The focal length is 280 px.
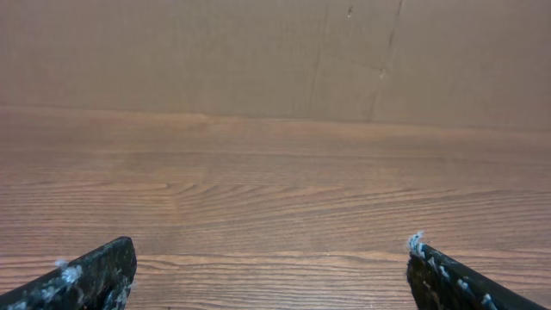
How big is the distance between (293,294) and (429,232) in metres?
0.20

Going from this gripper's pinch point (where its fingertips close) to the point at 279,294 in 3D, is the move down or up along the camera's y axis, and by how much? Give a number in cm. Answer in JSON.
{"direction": "down", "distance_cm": 9.8}

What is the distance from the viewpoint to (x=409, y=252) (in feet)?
1.06

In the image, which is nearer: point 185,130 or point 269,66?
point 185,130

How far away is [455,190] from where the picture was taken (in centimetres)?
44.0

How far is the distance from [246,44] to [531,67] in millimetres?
642

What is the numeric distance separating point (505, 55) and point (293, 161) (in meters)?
0.55

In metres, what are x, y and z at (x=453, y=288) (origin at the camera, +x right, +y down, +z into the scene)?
(0.047, 0.035, 0.073)

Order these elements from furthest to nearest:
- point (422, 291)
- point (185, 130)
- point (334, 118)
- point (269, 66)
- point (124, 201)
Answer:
point (334, 118) → point (269, 66) → point (185, 130) → point (124, 201) → point (422, 291)

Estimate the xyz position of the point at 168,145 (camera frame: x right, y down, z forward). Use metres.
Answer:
(-0.186, -0.018, 0.482)

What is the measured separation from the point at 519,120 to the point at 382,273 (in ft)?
2.21

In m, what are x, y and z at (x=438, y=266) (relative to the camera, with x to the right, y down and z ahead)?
(0.046, 0.032, 0.079)

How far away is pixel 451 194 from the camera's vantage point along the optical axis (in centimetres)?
43.2

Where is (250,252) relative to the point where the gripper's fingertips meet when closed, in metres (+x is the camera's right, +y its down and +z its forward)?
(-0.028, 0.071, 0.207)

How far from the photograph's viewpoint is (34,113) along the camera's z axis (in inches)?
21.27

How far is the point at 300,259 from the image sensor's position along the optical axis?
300 mm

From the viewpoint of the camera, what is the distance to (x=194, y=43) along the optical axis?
540 millimetres

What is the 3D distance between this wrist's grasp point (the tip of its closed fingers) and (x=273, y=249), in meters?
0.23

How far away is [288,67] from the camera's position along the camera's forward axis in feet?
1.90

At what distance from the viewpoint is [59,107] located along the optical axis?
57.1 centimetres

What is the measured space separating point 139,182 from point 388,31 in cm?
53.6

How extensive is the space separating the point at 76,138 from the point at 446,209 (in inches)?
23.61

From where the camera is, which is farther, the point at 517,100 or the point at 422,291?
the point at 517,100

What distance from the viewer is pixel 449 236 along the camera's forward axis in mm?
351

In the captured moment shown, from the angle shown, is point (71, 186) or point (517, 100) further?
point (517, 100)

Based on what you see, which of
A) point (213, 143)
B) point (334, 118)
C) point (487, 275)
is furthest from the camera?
point (334, 118)

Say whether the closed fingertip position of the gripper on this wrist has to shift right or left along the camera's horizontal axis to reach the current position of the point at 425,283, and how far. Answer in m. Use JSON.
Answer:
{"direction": "right", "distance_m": 0.047}
